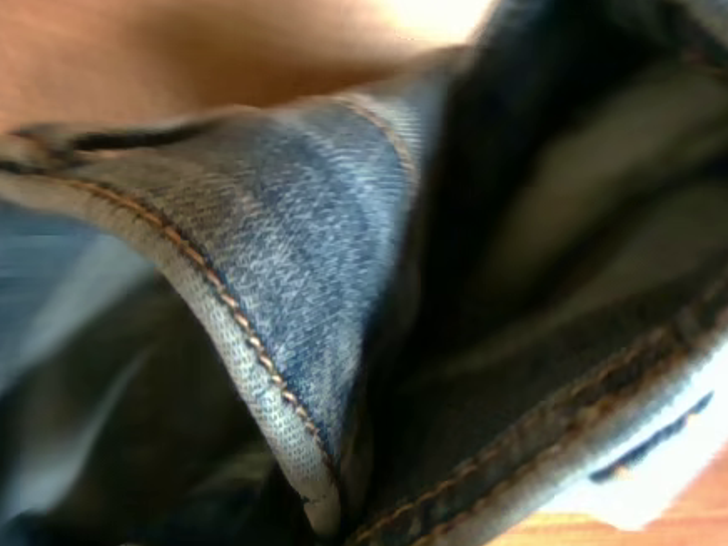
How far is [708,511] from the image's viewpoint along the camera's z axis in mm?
447

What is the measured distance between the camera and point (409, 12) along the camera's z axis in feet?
0.780

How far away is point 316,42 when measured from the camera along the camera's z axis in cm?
23.5

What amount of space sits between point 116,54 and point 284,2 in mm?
73

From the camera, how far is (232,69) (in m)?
0.232

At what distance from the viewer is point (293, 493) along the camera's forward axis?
0.071 metres

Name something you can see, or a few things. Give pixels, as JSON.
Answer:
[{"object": "stitched waistband", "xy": [291, 224]}]

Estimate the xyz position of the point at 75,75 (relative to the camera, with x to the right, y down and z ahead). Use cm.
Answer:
(-12.0, -8.2, 22.0)

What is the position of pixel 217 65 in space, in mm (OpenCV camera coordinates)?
(-63, -89, 230)

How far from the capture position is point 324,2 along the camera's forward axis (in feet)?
0.750

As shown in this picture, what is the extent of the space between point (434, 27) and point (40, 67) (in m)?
0.168

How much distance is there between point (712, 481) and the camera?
429 millimetres

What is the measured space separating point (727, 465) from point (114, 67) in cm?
49.3

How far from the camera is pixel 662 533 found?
447mm
